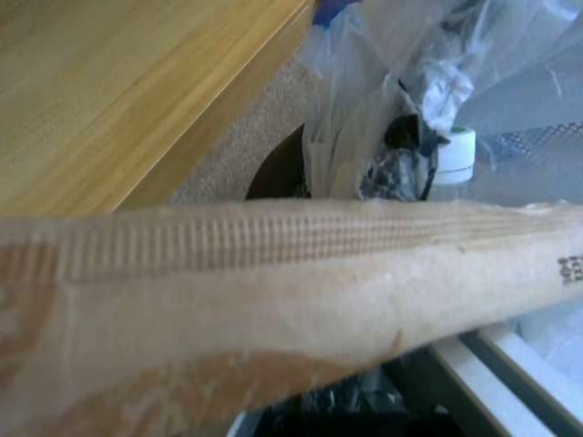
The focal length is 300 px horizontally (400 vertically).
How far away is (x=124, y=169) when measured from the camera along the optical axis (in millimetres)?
274

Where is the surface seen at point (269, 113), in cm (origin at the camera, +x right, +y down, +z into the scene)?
(-3.2, -11.8, 43.3)

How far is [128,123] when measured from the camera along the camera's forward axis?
0.285 meters

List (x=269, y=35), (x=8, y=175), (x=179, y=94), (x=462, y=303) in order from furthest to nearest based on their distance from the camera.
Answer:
(x=269, y=35), (x=179, y=94), (x=8, y=175), (x=462, y=303)

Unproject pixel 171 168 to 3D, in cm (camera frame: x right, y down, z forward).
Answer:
(-13.0, -4.3, 32.1)

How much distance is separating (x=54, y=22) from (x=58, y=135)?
94mm

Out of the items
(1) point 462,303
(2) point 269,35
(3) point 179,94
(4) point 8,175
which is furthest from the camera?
(2) point 269,35

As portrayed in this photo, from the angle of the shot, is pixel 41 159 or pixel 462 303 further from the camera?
pixel 41 159

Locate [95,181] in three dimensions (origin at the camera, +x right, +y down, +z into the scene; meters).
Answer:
(-0.177, -0.027, 0.264)

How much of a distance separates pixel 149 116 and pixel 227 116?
0.109 m

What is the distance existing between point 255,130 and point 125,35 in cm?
17.5

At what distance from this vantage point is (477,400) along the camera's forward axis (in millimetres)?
79

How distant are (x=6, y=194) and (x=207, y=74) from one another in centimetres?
19.6

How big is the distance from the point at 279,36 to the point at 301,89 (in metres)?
0.087

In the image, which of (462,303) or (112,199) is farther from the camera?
(112,199)

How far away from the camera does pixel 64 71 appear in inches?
10.96

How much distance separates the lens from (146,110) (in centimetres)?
29.3

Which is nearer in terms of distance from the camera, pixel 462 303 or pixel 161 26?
pixel 462 303

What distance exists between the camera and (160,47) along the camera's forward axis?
316mm

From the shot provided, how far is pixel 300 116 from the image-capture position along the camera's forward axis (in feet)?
1.470

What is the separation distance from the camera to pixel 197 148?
0.354 meters

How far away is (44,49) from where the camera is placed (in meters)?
0.278

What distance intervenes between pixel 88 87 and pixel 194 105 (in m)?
0.098
